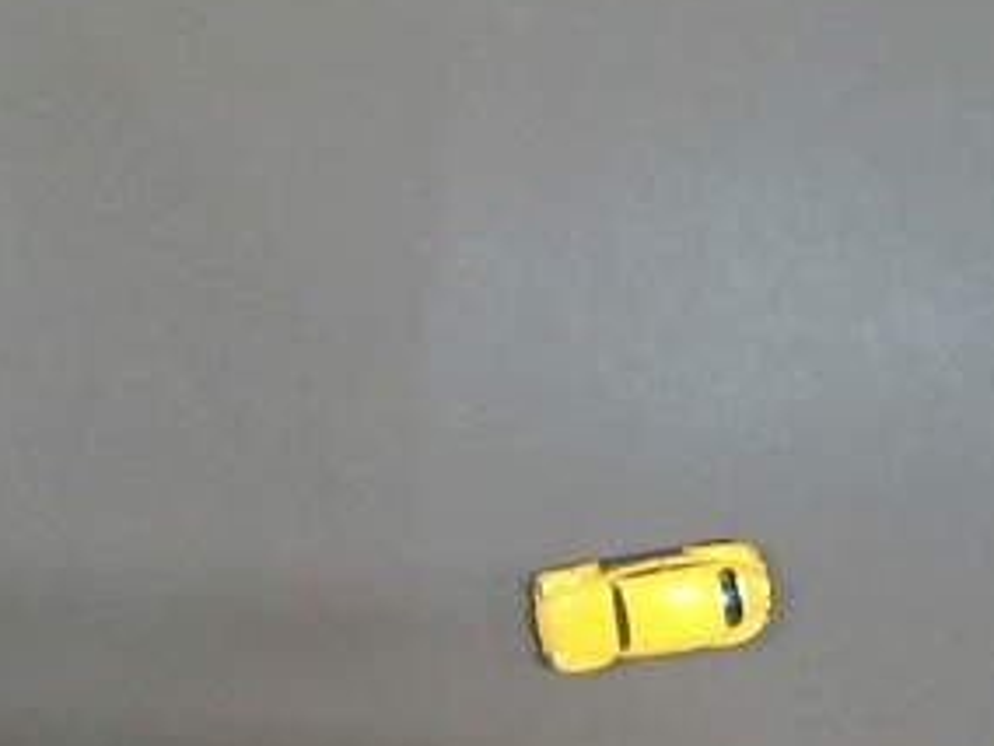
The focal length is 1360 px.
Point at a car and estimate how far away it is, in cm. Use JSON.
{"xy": [652, 607], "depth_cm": 59.8}
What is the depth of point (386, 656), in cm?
63.5
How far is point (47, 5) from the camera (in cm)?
61.8
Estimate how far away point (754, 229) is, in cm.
62.2
